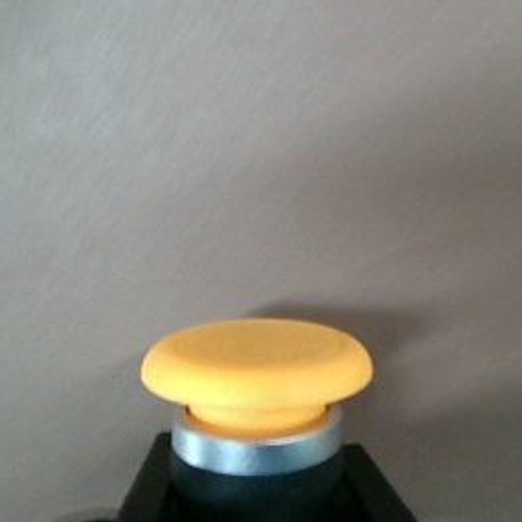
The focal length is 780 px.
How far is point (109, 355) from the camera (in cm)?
17.4
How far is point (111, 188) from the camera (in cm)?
17.0
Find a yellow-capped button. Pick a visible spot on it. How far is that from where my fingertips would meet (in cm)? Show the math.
Where the fingertips would meet: pixel (272, 482), depth ≈ 16.4 cm
Yellow-capped button: pixel (252, 377), depth ≈ 12.7 cm
Ahead = object depth − fingertip depth = 12.7 − 16.4 = -3.7 cm
Right of the fingertips ≈ -0.1 cm
Down from the fingertips ≈ -3.1 cm
Distance = √(ahead² + right² + down²) = √((-3.7)² + (-0.1)² + (-3.1)²) = 4.8 cm
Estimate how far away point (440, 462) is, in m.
0.17
